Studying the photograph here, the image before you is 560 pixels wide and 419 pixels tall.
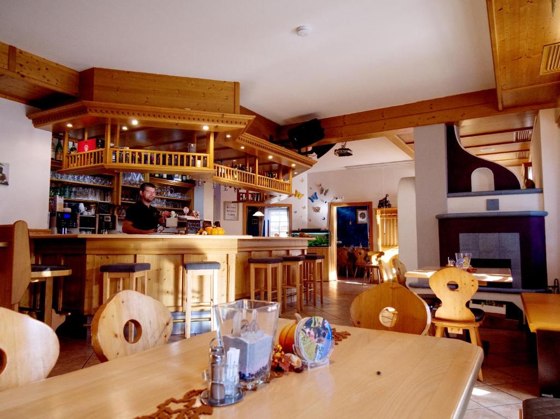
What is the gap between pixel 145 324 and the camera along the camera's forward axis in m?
1.45

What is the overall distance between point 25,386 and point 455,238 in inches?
233

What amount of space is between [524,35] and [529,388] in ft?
10.0

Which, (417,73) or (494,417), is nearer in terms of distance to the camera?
(494,417)

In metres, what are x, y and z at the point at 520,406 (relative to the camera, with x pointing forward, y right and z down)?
(2.72, 1.66, 1.37)

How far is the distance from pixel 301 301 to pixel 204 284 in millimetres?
2029

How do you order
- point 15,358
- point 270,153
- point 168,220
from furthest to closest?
point 270,153 → point 168,220 → point 15,358

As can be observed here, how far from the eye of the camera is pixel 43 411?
2.67 feet

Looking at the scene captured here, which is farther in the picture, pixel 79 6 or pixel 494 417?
pixel 79 6

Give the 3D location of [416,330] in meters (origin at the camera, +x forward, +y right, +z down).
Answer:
(1.69, 0.59, 0.52)

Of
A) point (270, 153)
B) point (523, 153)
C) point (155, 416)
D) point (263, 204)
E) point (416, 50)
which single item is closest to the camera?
point (155, 416)

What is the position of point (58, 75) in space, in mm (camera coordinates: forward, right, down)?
(5004, -2812, -1710)

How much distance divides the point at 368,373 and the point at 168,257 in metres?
4.03

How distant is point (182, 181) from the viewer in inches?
359

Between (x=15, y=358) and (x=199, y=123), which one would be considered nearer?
(x=15, y=358)

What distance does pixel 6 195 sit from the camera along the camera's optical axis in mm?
5102

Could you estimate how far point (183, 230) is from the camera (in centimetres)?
623

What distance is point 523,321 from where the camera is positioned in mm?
5281

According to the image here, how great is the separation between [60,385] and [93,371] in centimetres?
12

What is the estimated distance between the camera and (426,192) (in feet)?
20.7

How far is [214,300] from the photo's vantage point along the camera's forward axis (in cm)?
480

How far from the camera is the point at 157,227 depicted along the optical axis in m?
5.51

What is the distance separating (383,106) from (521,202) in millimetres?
2563
